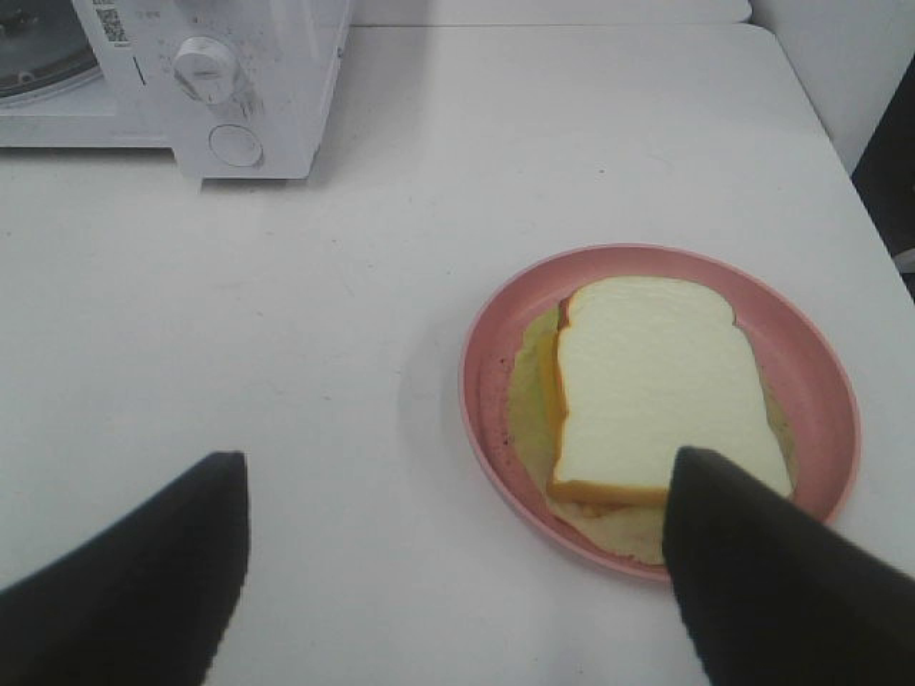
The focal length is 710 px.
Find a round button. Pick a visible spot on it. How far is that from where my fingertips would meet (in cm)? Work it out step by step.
Where the fingertips would meet: at (458, 500), depth ≈ 12.0 cm
Round button: at (236, 146), depth ≈ 50.0 cm
Forward = object depth − fingertip depth = 50.0 − 12.0 = 38.0 cm
Right of the fingertips ≈ -15.4 cm
Down from the fingertips ≈ -14.9 cm
Distance = √(forward² + right² + down²) = √(38.0² + (-15.4)² + (-14.9)²) = 43.6 cm
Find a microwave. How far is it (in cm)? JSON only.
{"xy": [223, 82], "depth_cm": 44.4}
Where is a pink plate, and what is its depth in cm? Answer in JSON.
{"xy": [798, 363], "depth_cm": 41.5}
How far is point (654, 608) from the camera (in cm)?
33.6
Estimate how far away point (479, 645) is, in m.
0.327
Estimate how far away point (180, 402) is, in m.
0.417
